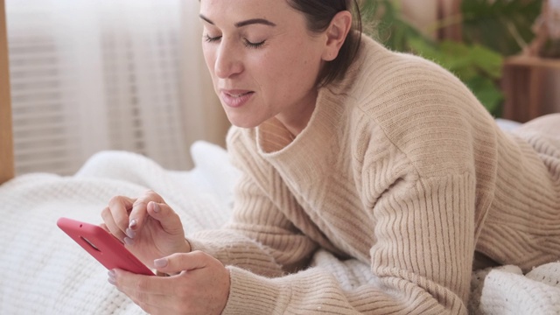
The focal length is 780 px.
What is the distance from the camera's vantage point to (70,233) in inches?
35.6

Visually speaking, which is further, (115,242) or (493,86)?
(493,86)

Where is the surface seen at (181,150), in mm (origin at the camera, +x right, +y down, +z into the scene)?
(-362, -24, 2863)

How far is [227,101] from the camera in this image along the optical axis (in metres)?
1.13

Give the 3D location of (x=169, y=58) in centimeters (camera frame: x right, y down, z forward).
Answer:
(-40, -36, 280)

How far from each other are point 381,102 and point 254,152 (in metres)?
0.30

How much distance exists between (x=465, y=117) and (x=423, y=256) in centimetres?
21

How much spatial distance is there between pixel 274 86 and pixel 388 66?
6.6 inches

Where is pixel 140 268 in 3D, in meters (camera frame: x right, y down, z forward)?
(-0.17, 0.13, 0.93)

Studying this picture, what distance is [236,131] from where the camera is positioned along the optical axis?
136 centimetres

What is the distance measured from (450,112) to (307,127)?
22 centimetres

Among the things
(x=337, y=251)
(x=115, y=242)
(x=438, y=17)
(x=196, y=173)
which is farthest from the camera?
(x=438, y=17)

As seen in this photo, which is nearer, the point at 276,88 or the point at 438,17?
the point at 276,88

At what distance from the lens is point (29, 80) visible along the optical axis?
2607 millimetres

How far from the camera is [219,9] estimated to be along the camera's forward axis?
108 centimetres

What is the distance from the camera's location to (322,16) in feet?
3.64

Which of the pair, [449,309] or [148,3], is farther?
[148,3]

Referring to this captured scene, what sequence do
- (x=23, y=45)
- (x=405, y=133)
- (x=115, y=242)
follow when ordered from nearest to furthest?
(x=115, y=242), (x=405, y=133), (x=23, y=45)

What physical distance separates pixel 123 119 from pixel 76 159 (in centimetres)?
22

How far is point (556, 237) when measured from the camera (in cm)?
124

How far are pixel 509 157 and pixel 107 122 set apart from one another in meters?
1.79

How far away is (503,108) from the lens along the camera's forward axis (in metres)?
3.34

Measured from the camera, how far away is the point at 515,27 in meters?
3.06
